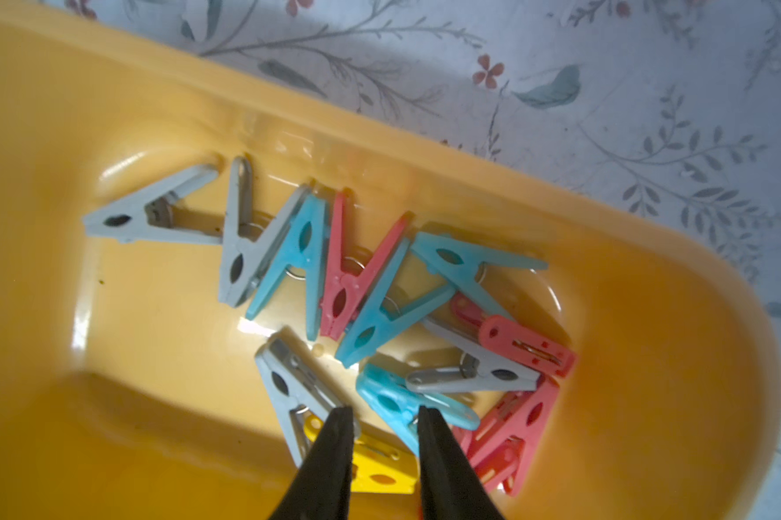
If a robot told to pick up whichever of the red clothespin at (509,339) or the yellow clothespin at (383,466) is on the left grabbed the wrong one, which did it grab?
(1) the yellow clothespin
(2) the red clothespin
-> (2)
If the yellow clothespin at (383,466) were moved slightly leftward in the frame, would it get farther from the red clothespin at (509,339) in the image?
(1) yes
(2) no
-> (1)
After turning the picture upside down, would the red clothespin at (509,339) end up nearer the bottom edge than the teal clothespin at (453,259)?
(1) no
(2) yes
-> (1)
